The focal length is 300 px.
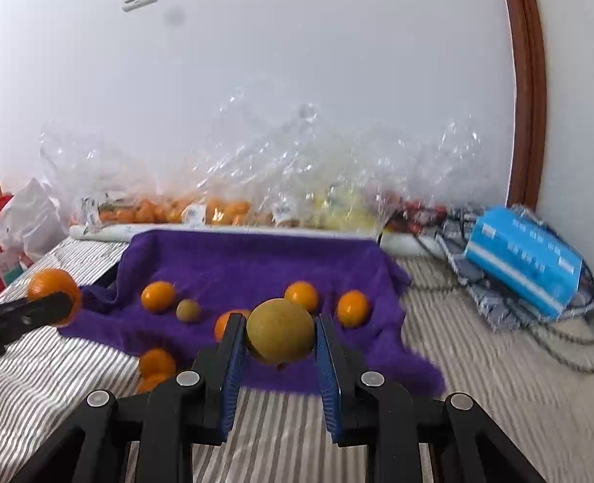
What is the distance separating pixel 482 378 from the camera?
211 millimetres

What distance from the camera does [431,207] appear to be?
1.410ft

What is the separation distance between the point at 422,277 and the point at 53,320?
0.39m

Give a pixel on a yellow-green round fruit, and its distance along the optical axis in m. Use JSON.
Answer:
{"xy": [279, 336], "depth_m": 0.102}

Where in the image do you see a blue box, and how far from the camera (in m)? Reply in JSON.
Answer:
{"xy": [527, 256], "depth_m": 0.264}

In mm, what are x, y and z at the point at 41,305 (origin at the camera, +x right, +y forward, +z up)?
(-156, 130, -39)

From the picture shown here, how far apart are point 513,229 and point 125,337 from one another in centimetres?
44.0

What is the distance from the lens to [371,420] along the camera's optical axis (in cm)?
6.5

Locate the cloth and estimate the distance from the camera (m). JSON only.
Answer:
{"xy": [250, 259], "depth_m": 0.397}

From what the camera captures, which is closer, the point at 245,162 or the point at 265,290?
the point at 265,290

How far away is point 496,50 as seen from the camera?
0.41 metres

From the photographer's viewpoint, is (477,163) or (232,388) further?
(477,163)

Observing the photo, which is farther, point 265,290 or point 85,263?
point 85,263

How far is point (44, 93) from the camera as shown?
49.3 centimetres

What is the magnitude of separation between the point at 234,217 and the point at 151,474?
18.36 inches

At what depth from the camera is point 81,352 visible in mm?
240

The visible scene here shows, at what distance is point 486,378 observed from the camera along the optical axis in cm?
20.9

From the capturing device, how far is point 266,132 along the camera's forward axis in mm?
496

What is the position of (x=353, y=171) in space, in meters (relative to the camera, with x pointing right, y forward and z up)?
(0.089, 0.450, 0.109)

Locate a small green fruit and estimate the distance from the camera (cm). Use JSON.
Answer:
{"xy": [188, 309], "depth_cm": 28.2}

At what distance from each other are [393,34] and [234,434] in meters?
0.62
